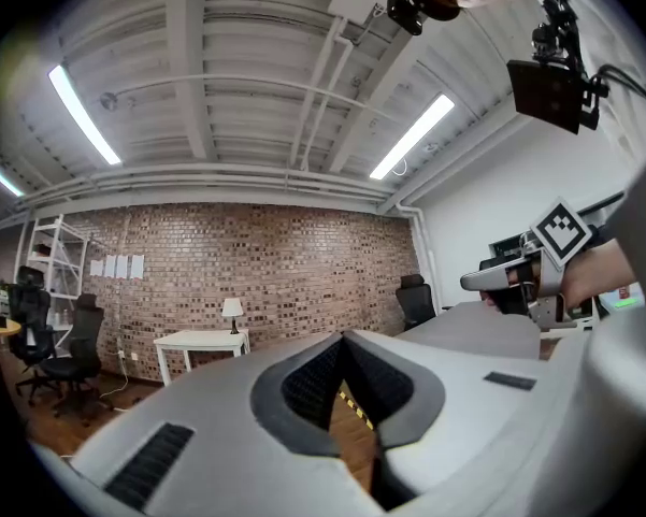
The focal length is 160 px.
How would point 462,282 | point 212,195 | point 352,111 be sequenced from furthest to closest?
point 212,195
point 352,111
point 462,282

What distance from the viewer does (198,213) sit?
170.8 centimetres

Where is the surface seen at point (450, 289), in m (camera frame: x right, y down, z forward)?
(1.943, 0.495, 2.042)

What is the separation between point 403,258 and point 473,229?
1187 millimetres

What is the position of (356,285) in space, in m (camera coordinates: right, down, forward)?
(0.458, 0.373, 2.183)

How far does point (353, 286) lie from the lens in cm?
216.2

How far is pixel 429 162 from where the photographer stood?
1641 millimetres

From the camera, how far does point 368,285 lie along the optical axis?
223.7 cm

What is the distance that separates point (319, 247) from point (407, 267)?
1589 millimetres

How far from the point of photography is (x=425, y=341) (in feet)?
2.356

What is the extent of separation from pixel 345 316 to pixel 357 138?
2.090 metres

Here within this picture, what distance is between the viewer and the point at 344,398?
1.243 m

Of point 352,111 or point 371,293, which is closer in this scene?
point 352,111

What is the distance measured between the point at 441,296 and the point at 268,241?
8.680 ft

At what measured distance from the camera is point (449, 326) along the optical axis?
32.09 inches

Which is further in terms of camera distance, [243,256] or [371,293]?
[371,293]

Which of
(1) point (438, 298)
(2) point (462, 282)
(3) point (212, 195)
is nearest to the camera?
(2) point (462, 282)

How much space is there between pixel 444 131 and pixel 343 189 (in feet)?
5.107

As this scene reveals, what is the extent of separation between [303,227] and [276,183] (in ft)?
2.148

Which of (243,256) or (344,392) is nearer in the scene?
(344,392)

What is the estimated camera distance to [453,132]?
4.443ft

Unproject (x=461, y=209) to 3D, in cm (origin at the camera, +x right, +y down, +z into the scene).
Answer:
(197.6, -70.2, 179.8)

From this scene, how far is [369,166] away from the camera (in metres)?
2.126
